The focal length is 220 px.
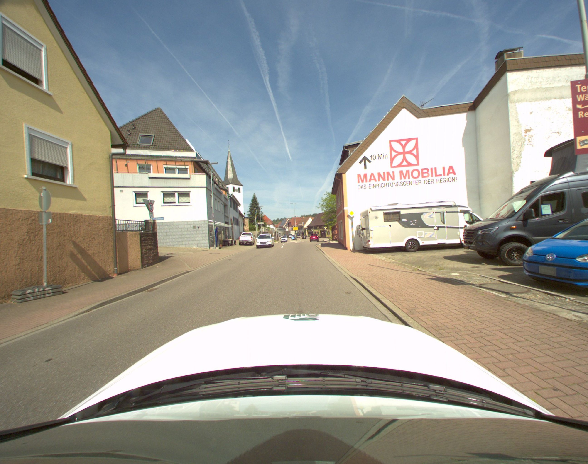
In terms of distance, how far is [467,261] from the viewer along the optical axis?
8530 mm

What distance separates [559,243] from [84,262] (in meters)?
13.3

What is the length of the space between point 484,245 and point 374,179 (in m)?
9.17

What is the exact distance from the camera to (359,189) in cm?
1568

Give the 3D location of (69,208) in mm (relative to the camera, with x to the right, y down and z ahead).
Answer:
(-7497, -734, 7215)

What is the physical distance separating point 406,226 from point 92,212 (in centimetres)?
1487

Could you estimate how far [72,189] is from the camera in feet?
24.1

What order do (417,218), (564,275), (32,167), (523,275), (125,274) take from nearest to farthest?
(564,275) < (523,275) < (32,167) < (125,274) < (417,218)

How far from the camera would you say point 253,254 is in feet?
55.8

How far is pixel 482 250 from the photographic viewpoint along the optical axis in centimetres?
806

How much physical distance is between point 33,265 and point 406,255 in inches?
544

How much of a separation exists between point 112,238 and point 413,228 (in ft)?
49.0

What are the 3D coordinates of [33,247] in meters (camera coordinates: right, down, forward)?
(-7.42, 0.46, 6.17)

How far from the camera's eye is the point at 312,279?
7.07 meters

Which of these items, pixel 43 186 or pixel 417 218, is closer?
pixel 43 186

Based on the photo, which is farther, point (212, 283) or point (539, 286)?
point (212, 283)

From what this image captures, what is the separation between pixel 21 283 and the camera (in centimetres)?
585

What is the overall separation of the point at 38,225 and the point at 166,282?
12.3 ft

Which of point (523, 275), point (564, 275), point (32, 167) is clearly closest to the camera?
point (564, 275)

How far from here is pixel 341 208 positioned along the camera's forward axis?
18.3 meters

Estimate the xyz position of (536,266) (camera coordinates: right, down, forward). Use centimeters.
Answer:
(509, 75, 470)

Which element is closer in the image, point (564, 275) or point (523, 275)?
point (564, 275)

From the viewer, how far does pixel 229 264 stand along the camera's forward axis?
11732 millimetres
